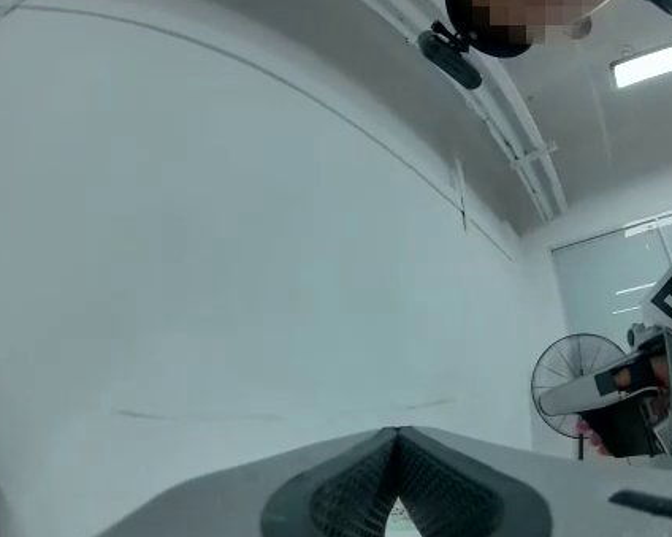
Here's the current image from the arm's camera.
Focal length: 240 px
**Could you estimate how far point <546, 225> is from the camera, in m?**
1.878 m.

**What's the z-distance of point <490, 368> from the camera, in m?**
1.031 m.

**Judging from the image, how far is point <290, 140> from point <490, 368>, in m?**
1.382 m.

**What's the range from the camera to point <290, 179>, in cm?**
71.8 cm.

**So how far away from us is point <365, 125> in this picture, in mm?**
1032 mm.

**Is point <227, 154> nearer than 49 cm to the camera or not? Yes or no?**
No.

